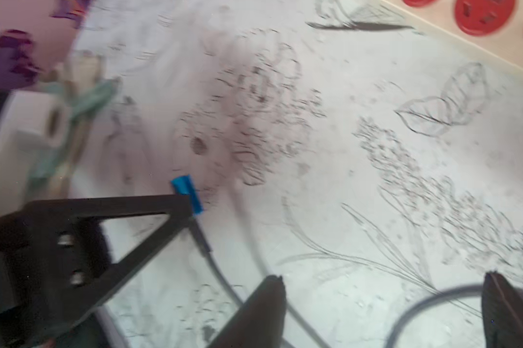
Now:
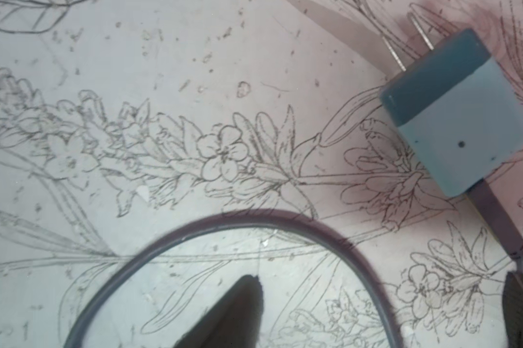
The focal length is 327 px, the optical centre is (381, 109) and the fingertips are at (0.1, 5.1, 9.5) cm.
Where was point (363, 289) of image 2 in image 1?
out of view
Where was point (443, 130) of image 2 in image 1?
out of view
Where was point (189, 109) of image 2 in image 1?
[508, 209]
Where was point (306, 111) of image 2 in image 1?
out of view
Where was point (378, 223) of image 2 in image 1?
out of view
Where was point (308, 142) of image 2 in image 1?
out of view
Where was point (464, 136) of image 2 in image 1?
out of view
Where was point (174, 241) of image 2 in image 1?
[474, 296]
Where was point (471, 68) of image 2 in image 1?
out of view
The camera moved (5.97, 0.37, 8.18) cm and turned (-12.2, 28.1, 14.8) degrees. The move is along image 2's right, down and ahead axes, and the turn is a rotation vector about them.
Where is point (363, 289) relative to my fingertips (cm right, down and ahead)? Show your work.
In image 1: out of view, so can't triangulate
Depth ≈ 14.4 cm
Right of the camera ≈ -0.8 cm
Down from the camera ≈ 7.4 cm
Offset = (right, down, depth) − fingertips = (-0.8, 7.4, 14.4) − (0.1, 5.1, 9.5) = (-0.9, 2.3, 4.9) cm
Between the fingers? no
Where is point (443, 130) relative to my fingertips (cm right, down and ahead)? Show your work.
In image 1: out of view, so can't triangulate
Depth ≈ 11.5 cm
Right of the camera = (x − centre x) × depth ÷ focal length = (443 − 381) × 11.5 ÷ 327 = 2.2 cm
Down from the camera = (y − centre y) × depth ÷ focal length = (130 − 109) × 11.5 ÷ 327 = 0.7 cm
Offset = (right, down, depth) − fingertips = (2.2, 0.7, 11.5) − (0.1, 5.1, 9.5) = (2.1, -4.4, 2.0) cm
Between the fingers? no
